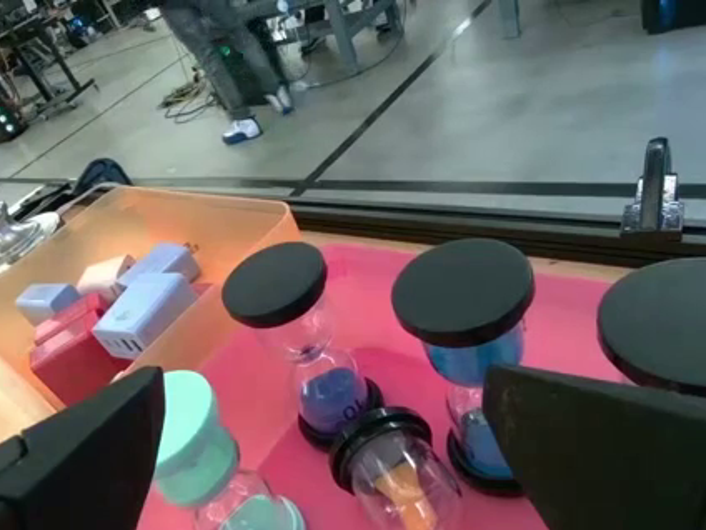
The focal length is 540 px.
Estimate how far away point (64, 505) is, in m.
0.068
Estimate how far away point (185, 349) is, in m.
0.301
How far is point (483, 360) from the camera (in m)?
0.176
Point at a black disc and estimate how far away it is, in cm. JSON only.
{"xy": [462, 292], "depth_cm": 17.7}
